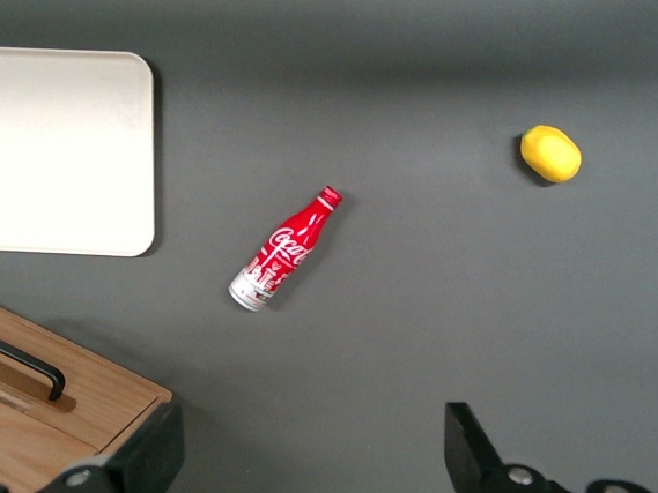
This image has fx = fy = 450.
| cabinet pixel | <89, 396> |
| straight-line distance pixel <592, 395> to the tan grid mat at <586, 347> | can't see any tan grid mat |
